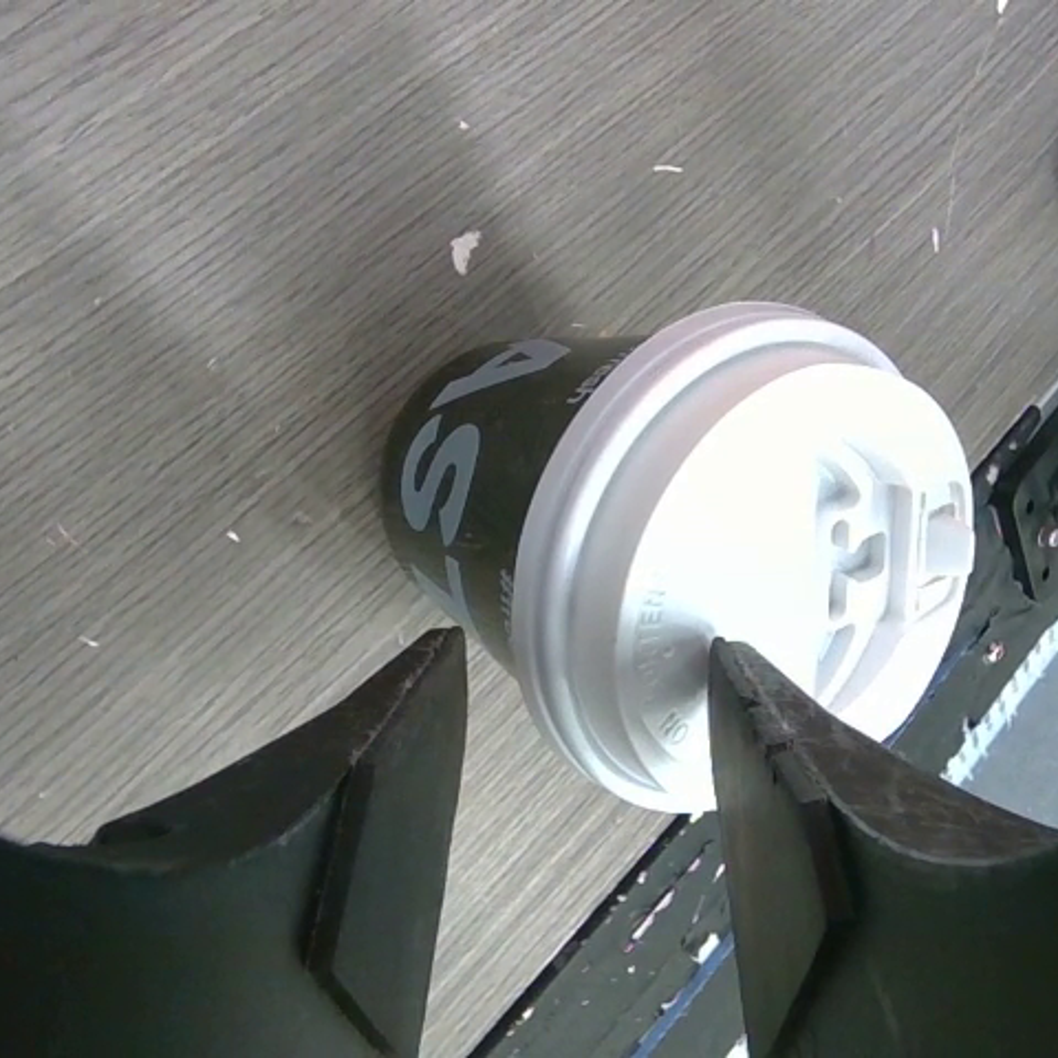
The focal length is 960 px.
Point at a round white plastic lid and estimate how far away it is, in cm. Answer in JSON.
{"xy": [752, 505], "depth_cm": 14.6}
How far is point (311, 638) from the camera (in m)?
0.221
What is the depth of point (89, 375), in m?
0.180
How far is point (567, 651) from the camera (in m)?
0.139
